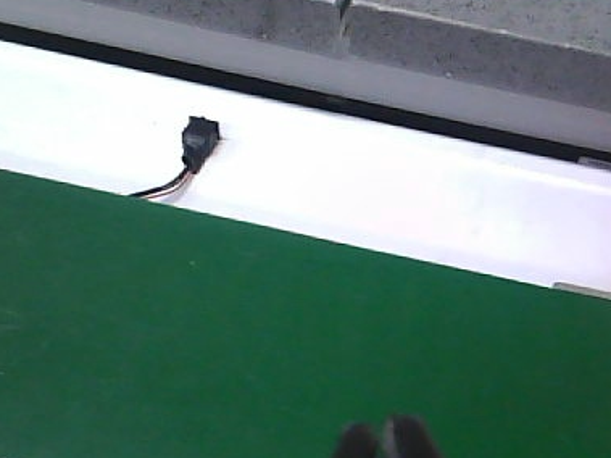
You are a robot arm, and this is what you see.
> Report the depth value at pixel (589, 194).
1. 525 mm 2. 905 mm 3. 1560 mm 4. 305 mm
1
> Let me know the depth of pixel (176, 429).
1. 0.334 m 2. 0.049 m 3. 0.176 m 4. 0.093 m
1
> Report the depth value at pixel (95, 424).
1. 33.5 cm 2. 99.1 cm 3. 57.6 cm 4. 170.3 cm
1
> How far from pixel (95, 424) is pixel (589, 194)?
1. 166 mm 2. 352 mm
2
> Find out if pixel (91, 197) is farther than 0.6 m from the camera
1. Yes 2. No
2
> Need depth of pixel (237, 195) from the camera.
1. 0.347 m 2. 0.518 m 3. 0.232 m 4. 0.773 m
2
